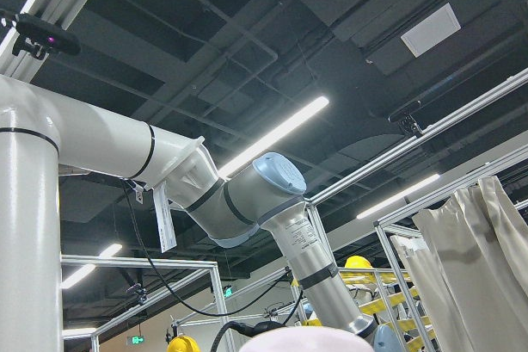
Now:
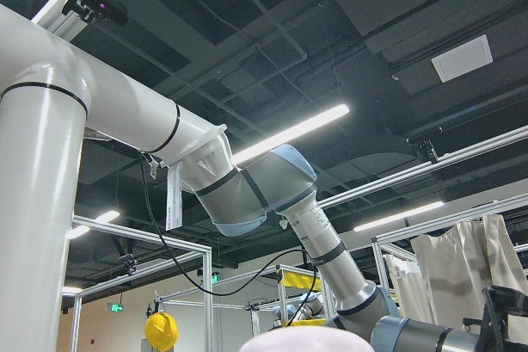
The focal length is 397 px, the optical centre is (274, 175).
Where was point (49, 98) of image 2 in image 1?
[16, 142]
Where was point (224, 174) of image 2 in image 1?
[210, 186]
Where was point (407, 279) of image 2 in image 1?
[416, 256]
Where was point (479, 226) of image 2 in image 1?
[476, 191]
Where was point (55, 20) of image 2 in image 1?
[10, 63]
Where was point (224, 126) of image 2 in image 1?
[202, 138]
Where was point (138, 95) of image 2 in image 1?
[107, 123]
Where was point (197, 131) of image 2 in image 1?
[175, 148]
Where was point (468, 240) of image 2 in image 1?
[468, 206]
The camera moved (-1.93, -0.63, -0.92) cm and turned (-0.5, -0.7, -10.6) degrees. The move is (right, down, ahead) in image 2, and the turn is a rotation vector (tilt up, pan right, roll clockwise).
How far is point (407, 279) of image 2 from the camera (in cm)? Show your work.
Same point in image 1: (416, 256)
Lens distortion: small
With the camera's turn undone = (416, 256) rotated by (0.5, 0.7, 10.6) degrees = (404, 278)
Disparity in x = 404 - 407 = -3 px, too small to triangulate
Depth ≈ 227.2 cm
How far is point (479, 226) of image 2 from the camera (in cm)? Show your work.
Same point in image 1: (476, 191)
Lens distortion: small
With the camera's turn undone = (476, 191) rotated by (0.5, 0.7, 10.6) degrees = (476, 225)
Disparity in x = 476 - 479 = -3 px, too small to triangulate
Depth ≈ 180.7 cm
